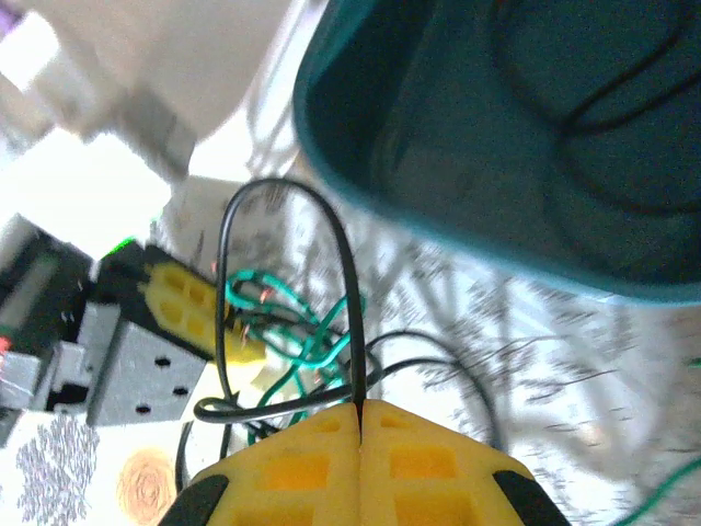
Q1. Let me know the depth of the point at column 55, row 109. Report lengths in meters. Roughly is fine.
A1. about 0.12 meters

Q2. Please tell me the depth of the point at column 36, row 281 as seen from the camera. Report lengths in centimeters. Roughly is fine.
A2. about 14 centimeters

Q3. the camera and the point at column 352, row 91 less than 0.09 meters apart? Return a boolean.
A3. false

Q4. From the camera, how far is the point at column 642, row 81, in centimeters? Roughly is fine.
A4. about 18 centimeters

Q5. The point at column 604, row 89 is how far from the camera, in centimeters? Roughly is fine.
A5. about 19 centimeters

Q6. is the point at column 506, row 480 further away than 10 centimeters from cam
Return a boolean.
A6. false

